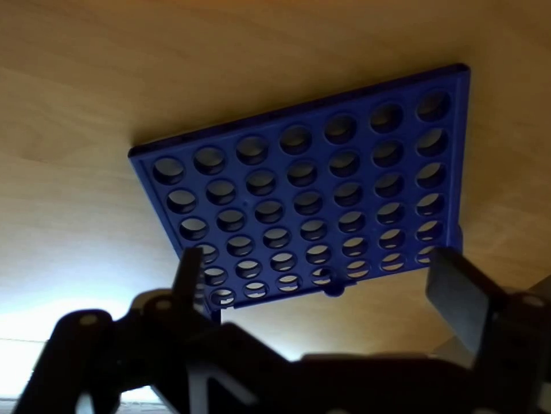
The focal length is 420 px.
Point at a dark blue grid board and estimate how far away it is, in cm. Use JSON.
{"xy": [390, 124], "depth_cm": 32.6}
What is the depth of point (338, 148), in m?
0.330
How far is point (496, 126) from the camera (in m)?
0.348
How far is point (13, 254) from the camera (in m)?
0.433
